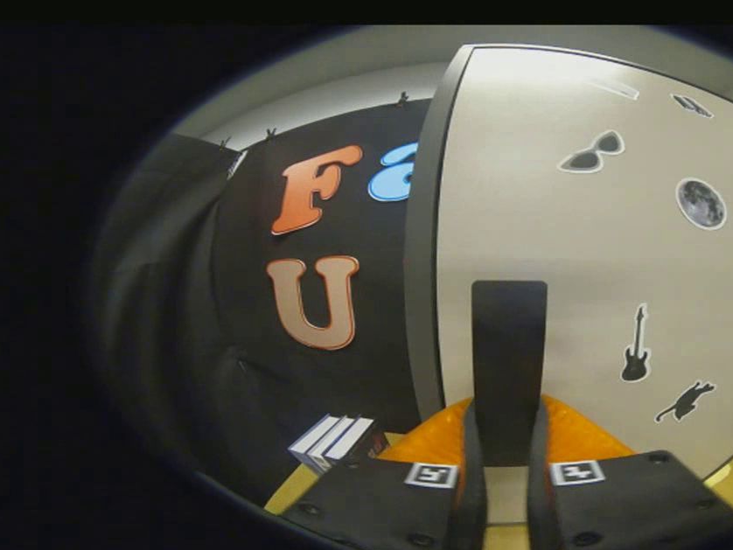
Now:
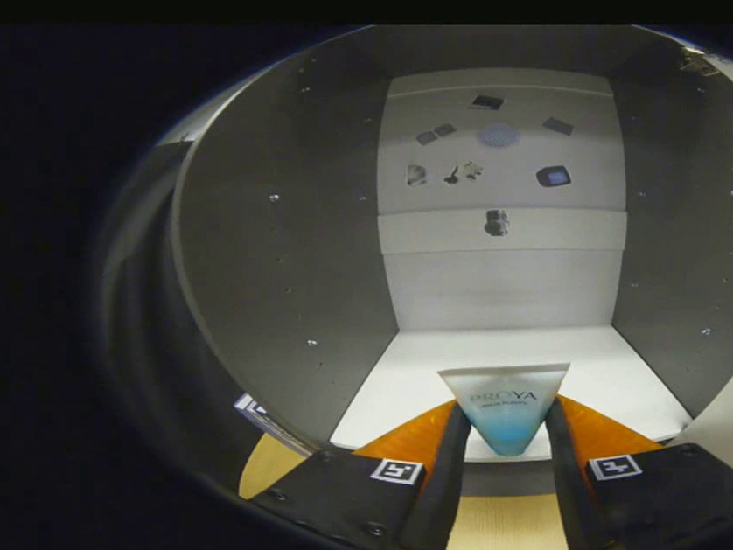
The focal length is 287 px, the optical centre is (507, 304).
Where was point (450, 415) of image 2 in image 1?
on the gripper
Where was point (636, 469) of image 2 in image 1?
on the gripper
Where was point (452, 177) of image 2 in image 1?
hidden
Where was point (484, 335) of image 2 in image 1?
hidden
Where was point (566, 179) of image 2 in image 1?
hidden
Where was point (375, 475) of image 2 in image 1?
on the gripper
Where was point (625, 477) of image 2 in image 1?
on the gripper
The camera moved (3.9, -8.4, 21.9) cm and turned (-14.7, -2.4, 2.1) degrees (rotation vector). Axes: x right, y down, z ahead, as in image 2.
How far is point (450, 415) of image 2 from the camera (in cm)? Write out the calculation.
Same point in image 1: it moves with the camera, so can't triangulate
Estimated depth ≈ 12.3 cm
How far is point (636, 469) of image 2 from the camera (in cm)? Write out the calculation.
Same point in image 1: it moves with the camera, so can't triangulate
Estimated depth ≈ 6.4 cm
